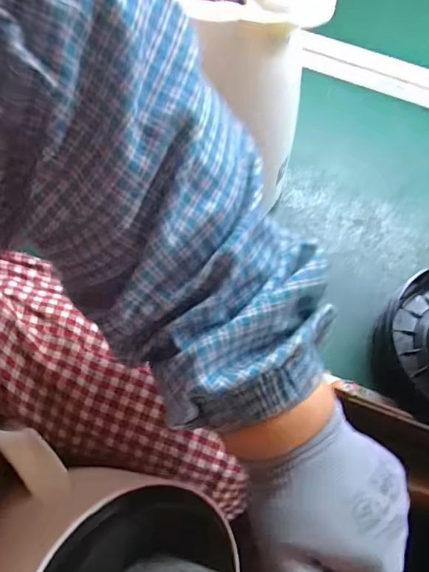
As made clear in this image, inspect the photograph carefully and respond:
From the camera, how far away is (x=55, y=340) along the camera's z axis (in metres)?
0.340

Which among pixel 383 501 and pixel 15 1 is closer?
pixel 15 1

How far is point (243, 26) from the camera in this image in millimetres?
337

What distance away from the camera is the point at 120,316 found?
211mm

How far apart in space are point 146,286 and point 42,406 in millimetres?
166

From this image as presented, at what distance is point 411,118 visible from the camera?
0.560 meters

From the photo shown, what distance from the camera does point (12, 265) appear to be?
15.34 inches

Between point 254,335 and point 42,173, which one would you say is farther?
point 254,335

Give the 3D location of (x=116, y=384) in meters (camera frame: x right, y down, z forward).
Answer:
(-0.067, 0.068, 0.334)

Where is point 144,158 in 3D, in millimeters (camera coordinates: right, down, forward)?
(-25, -44, 188)

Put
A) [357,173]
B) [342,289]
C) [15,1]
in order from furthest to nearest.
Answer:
[357,173] > [342,289] > [15,1]

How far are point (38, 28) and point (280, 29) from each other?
0.206m

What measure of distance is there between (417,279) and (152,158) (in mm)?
323

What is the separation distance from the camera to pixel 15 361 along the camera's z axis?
32.7 cm

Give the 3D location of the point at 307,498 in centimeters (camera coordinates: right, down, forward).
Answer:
(4.7, 10.6, 23.5)

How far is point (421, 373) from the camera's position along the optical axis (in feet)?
1.355

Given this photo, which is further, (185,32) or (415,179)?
(415,179)

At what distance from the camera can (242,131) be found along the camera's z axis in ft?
0.808

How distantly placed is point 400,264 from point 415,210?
0.199ft

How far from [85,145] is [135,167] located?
2.0 centimetres

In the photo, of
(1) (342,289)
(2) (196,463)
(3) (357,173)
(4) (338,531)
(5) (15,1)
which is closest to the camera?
(5) (15,1)

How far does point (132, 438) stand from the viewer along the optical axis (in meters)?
0.327
